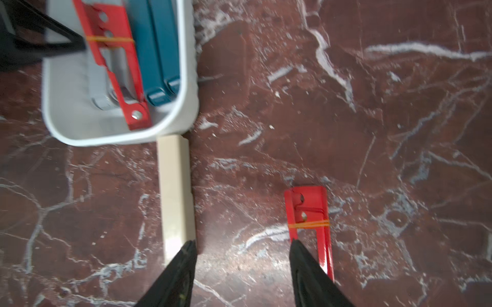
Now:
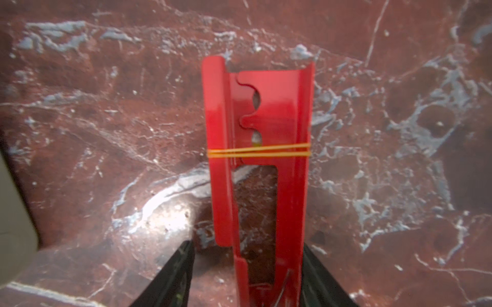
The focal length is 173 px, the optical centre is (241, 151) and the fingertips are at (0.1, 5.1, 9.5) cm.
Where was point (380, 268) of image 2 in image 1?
[374, 301]
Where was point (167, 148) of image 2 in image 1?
[261, 214]
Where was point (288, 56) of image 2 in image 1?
[319, 180]
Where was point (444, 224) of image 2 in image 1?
[412, 279]
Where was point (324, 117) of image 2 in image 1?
[337, 209]
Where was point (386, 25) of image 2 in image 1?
[365, 172]
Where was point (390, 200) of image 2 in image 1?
[376, 259]
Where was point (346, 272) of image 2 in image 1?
[353, 300]
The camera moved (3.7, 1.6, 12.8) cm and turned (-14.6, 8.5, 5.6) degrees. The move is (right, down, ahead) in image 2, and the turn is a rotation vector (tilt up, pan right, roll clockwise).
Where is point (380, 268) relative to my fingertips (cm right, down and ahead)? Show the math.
In image 1: (374, 301)
Lens distortion: small
With the camera's turn undone = (374, 301) rotated by (14.6, -8.5, -5.6) degrees = (331, 219)
Shift in x = 331 - 380 = -49 px
Pixels from centre = 331 - 241 = 90 px
Depth = (focal length × move right - pixels from centre × move ahead) / shift = (173 × 3.7 - 90 × 12.8) / (-49) = (640.1 - 1152) / (-49) = -511.9 / (-49) = 10.4 cm
Right of the camera ≈ 8.3 cm
Down from the camera ≈ 6.6 cm
Offset = (right, down, depth) - fingertips = (8.3, 6.6, 10.4) - (0.1, 5.1, 9.5) = (8.2, 1.5, 0.9) cm
Is that point where the fingertips would close? no
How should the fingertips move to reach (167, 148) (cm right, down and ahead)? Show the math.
In image 1: (261, 214)
Lens distortion: small
With the camera's turn undone = (261, 214) rotated by (14.6, -8.5, -5.6) degrees = (238, 166)
Shift in x = 238 - 167 = 71 px
Pixels from centre = 238 - 241 = -3 px
Depth = (focal length × move right - pixels from centre × move ahead) / shift = (173 × 3.7 - (-3) × 12.8) / 71 = (640.1 - (-38.4)) / 71 = 678.5 / 71 = 9.6 cm
Right of the camera = (x - centre x) × depth / focal length = (167 - 241) × 9.6 / 173 = -4.1 cm
Down from the camera = (y - centre y) × depth / focal length = (148 - 151) × 9.6 / 173 = -0.2 cm
Offset = (right, down, depth) - fingertips = (-4.1, -0.2, 9.6) - (0.1, 5.1, 9.5) = (-4.2, -5.3, 0.1) cm
Is that point where the fingertips would close? no
